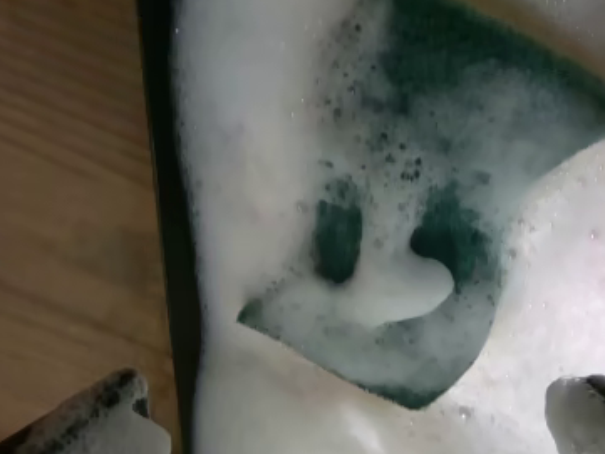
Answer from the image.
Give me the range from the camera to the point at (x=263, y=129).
14.7 centimeters
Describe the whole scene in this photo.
A dark green, flat-looking item lies partly hidden under white foam. A dark edge separates the foamy area from a brown wood-grain surface on the left. Gripper fingertips show in the lower corners.
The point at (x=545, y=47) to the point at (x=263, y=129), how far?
7.4 centimeters
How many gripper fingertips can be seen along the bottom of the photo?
Two
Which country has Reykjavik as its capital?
Iceland
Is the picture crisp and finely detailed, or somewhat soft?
It is somewhat soft, with fine details smeared.
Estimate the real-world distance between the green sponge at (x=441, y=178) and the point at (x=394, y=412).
9.5 centimeters
